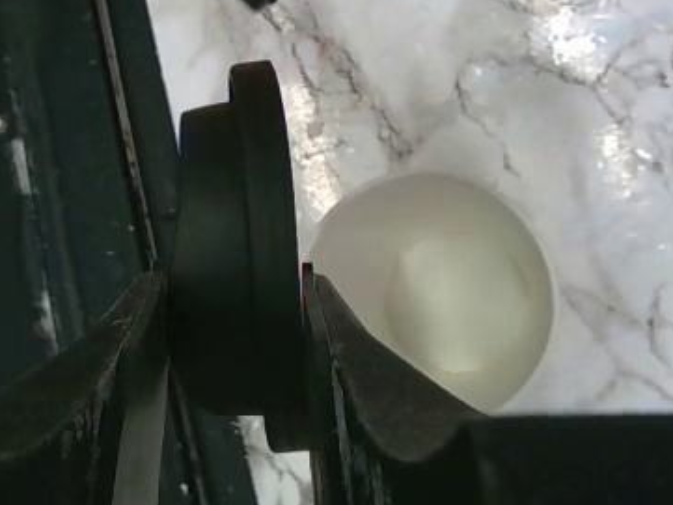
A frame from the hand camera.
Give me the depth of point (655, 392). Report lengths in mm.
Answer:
About 312 mm
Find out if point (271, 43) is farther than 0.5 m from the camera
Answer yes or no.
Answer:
No
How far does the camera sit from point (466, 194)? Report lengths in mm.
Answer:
About 262 mm
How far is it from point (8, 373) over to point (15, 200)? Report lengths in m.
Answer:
About 0.100 m
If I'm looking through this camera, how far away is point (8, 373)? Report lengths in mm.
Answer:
About 405 mm
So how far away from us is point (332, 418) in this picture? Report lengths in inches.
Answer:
About 3.2 in
